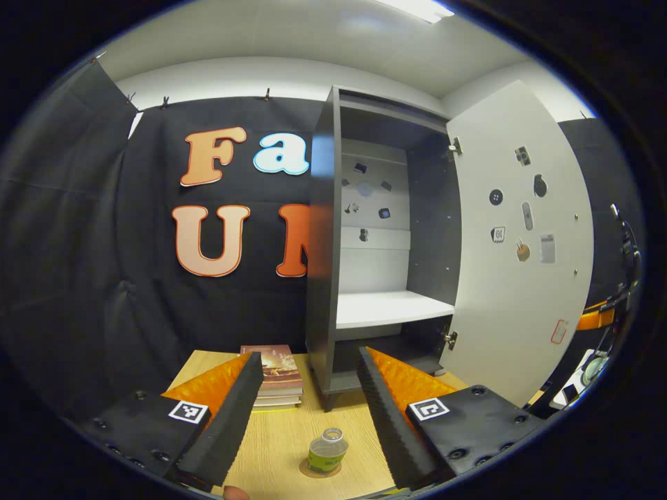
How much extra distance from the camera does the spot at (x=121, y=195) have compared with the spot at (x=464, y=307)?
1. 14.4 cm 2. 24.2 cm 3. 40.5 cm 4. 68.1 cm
1. 14.4 cm
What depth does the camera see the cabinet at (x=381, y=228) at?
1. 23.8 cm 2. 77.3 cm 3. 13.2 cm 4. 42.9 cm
2. 77.3 cm
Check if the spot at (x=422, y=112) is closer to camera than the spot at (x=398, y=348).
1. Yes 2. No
1. Yes
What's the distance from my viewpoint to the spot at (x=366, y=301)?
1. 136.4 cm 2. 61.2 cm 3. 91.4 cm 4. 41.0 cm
2. 61.2 cm
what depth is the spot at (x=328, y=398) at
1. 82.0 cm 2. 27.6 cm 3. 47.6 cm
3. 47.6 cm
